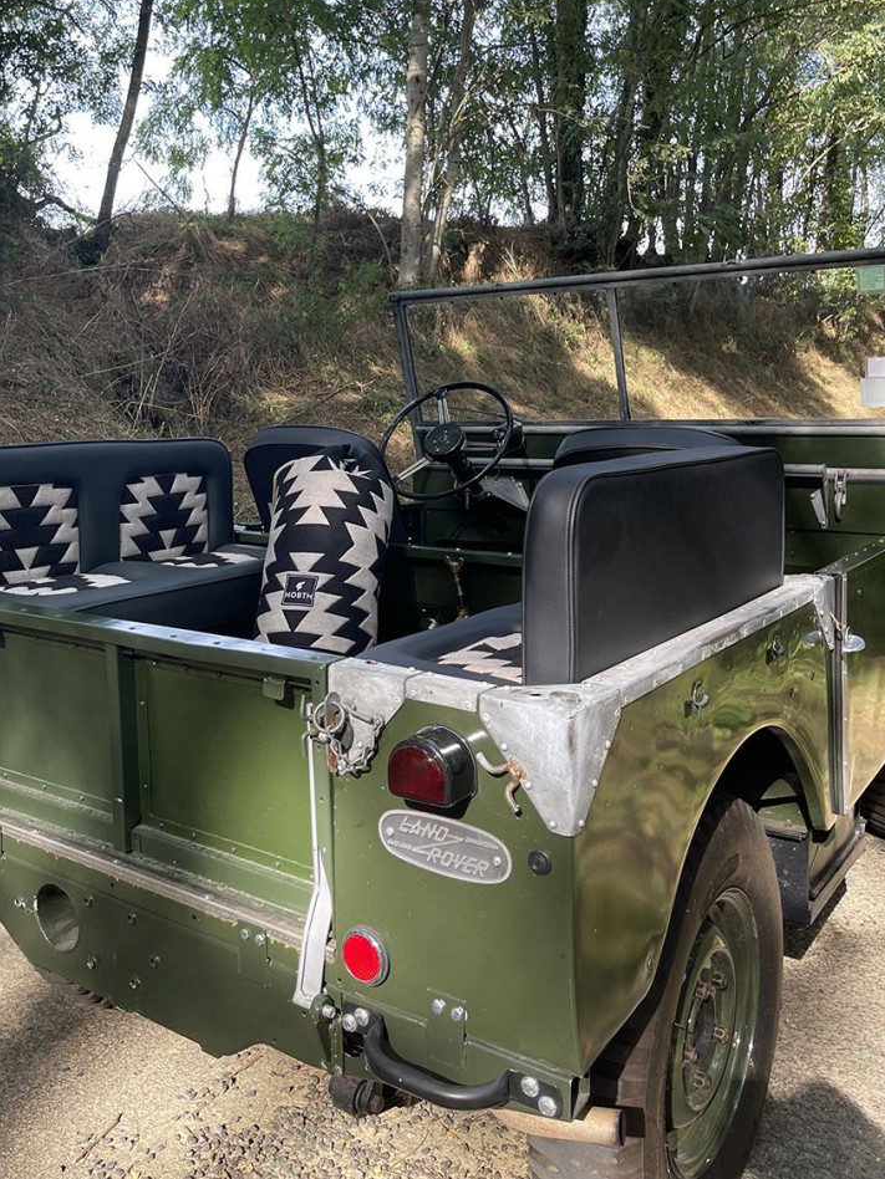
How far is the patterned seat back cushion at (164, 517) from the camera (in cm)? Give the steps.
Endpoints: (119, 517), (209, 517)
Real size ≈ 28.3 cm
Size in pixels = 209 - 119 = 90 px
Focal length ≈ 1040 px
Distance = focal length × real size / size in pixels = 1040 × 28.3 / 90 = 327.0 cm
